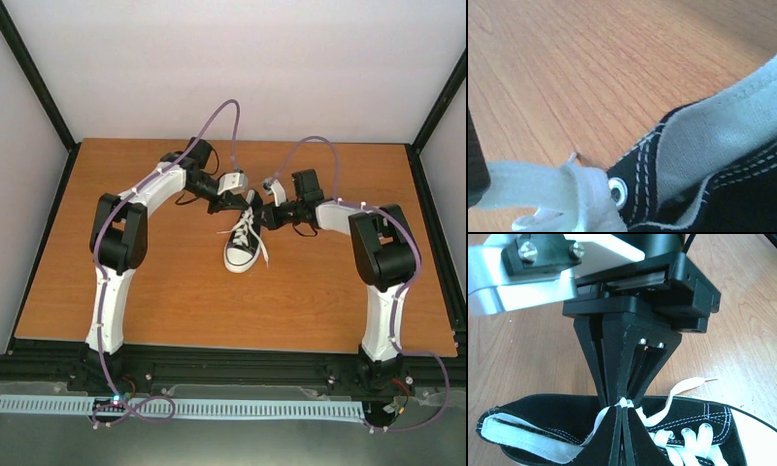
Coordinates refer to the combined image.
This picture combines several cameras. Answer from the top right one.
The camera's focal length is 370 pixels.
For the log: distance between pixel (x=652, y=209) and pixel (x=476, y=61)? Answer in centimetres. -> Approx. 25.5 cm.
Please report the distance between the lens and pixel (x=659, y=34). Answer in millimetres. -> Approx. 203 mm.
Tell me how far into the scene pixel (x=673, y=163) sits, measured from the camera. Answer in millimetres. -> Approx. 107 mm.
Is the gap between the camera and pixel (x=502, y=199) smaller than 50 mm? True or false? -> False.
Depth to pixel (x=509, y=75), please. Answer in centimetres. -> Approx. 27.1 cm.
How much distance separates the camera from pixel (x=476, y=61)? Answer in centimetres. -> Approx. 31.0 cm.
